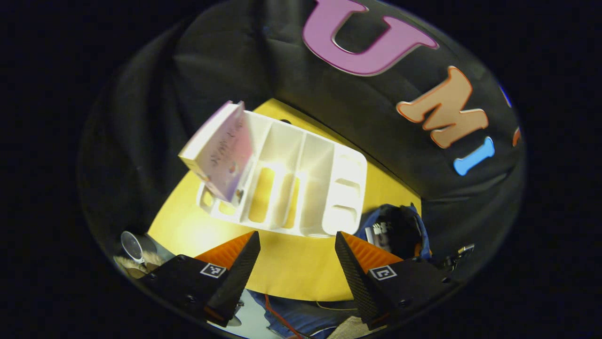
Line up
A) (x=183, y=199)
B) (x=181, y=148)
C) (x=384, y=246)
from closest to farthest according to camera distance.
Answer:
(x=183, y=199) < (x=384, y=246) < (x=181, y=148)

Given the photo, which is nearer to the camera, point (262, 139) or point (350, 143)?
point (262, 139)

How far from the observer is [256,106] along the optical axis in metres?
0.66

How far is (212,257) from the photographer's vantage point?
78 mm

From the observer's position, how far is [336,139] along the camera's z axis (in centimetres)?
67.7

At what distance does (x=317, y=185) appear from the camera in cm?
39.0

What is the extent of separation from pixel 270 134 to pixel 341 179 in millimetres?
207

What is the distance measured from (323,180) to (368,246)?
26.6 cm

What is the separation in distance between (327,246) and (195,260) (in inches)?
17.81

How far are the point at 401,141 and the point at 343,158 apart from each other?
311mm

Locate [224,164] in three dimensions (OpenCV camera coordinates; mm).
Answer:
(-146, -17, 261)

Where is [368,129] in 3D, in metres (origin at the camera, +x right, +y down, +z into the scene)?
(0.254, -0.183, 0.512)

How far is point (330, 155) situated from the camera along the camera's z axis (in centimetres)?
36.3

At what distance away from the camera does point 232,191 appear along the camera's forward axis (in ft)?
1.05

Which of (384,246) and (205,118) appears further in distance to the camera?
(205,118)

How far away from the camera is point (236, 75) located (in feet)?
1.37

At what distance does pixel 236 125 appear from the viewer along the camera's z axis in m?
0.26

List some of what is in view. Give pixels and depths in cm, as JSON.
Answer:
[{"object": "bench", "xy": [291, 273], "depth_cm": 35.4}, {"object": "white bookshelf", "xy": [305, 183], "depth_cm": 47.6}]
